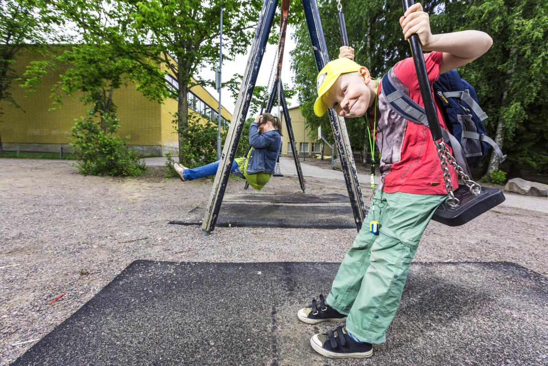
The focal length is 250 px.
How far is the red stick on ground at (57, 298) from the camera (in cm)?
172.2
